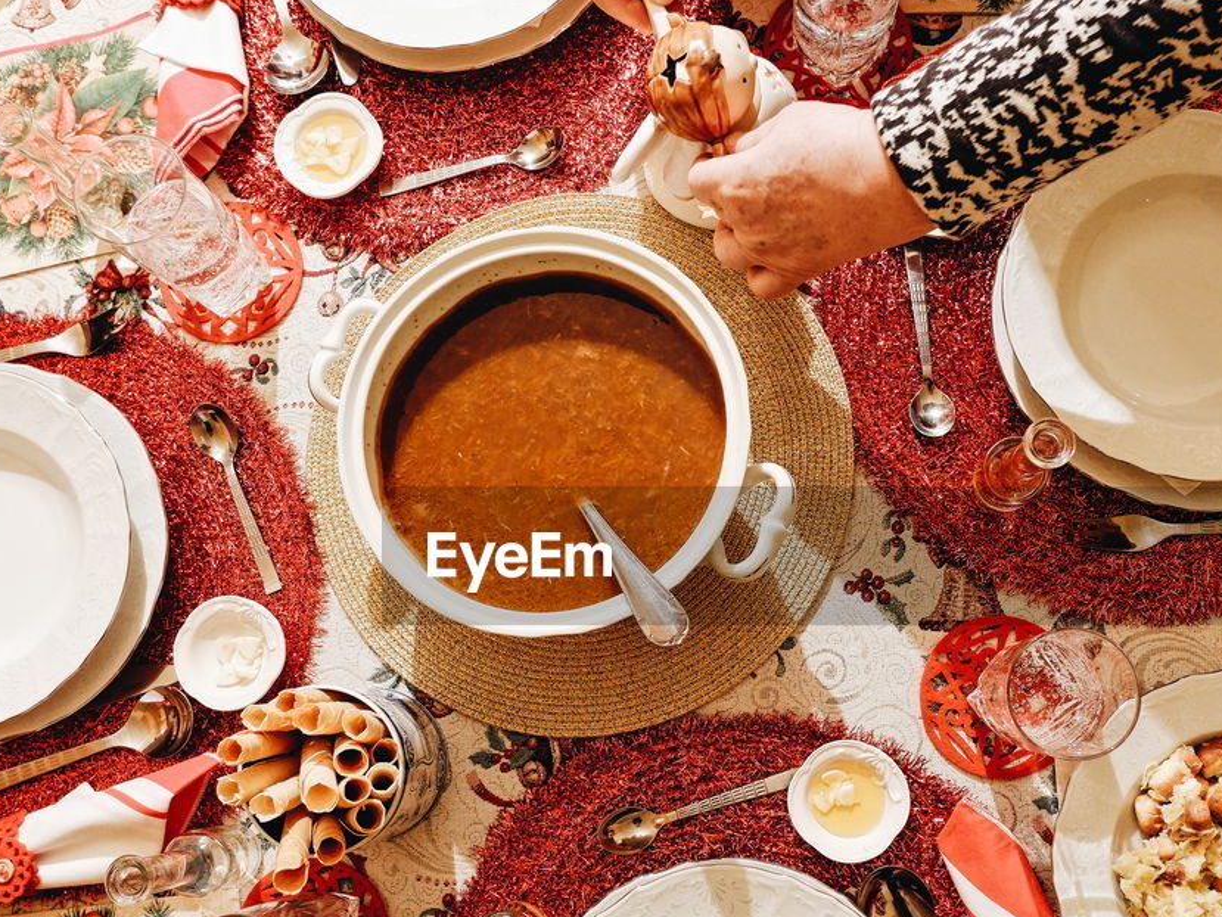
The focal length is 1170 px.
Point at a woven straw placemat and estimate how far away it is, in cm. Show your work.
Pixel: (711, 599)
Endpoints: (442, 701), (820, 335)
Apparent size = √((820 - 442)² + (701 - 335)²) = 526 px
True size ≈ 35.7 cm
Distance from the camera = focal length × true size / apparent size = 1170 × 35.7 / 526 = 79.4 cm
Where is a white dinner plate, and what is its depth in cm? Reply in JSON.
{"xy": [1209, 491], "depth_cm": 76.7}
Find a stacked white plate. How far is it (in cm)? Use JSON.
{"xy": [1202, 314], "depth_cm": 76.5}
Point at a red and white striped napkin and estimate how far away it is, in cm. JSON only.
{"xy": [44, 841], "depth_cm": 77.1}
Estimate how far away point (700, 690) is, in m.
0.785
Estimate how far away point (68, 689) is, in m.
0.790
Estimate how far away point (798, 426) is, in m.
0.804
